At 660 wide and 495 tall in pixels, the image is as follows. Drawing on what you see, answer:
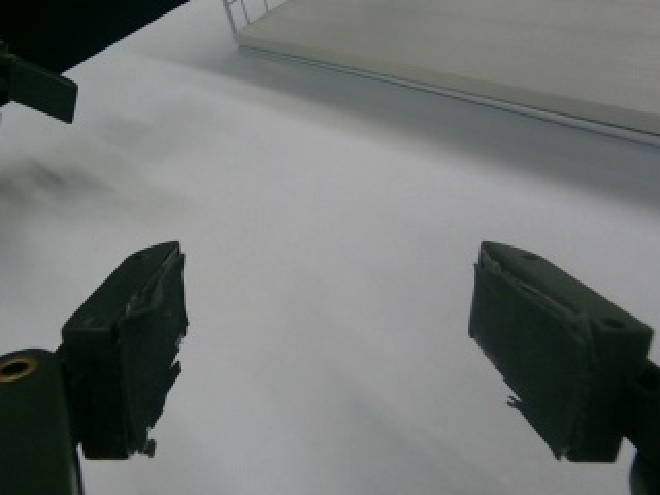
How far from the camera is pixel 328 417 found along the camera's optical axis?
0.163 m

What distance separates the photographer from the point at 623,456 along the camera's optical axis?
0.139 m

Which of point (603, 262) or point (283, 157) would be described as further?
point (283, 157)

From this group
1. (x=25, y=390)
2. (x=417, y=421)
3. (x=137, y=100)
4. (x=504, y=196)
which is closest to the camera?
(x=25, y=390)

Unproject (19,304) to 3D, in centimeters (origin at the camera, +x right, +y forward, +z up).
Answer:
(-17.0, 23.0, -3.1)

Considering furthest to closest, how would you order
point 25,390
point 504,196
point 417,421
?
1. point 504,196
2. point 417,421
3. point 25,390

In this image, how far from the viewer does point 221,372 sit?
183 mm

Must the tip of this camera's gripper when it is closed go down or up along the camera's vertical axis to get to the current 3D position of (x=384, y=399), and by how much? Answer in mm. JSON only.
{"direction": "down", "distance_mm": 48}

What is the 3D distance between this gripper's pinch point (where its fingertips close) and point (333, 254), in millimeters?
102

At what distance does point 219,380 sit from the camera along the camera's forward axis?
0.180 m

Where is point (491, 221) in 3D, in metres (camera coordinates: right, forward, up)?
(0.072, 0.208, 0.012)

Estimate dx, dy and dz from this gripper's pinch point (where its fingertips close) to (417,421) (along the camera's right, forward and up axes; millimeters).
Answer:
(31, 45, -54)

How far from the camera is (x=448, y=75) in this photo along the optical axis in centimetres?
28.0

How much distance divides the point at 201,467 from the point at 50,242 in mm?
180

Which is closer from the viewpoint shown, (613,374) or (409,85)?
(613,374)

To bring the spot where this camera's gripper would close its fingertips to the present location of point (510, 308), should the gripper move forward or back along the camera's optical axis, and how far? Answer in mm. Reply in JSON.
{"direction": "back", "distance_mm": 28}

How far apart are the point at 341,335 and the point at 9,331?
175mm

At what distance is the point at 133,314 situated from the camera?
0.067 meters

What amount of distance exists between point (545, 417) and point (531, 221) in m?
0.142

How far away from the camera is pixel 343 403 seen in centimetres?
16.6

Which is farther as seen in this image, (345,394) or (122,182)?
(122,182)

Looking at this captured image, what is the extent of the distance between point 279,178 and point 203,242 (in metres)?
0.059

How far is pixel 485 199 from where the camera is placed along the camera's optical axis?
0.714 ft

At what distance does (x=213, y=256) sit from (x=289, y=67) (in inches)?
7.41

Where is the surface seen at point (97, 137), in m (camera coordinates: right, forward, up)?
(-0.180, 0.333, 0.086)

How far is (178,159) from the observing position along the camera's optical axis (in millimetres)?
292

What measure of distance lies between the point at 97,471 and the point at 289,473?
3.04 inches
